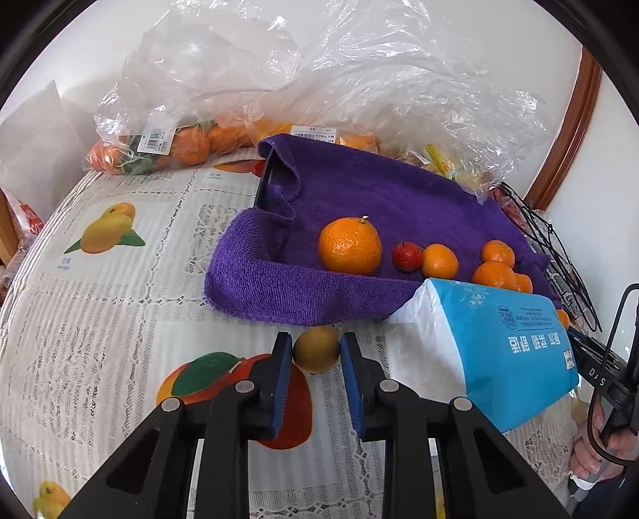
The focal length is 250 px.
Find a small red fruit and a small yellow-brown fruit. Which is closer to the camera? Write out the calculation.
Small red fruit: pixel (407, 256), depth ≈ 17.7 cm
Small yellow-brown fruit: pixel (316, 348), depth ≈ 11.0 cm
Compare the depths: 11.0 < 17.7
Closer to the camera: small yellow-brown fruit
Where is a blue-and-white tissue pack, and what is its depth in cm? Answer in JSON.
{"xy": [491, 339], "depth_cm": 9.0}
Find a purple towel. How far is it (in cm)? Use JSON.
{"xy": [360, 192], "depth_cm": 25.9}
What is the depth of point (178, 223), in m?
0.173
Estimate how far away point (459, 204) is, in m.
0.305
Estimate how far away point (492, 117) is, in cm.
17.1
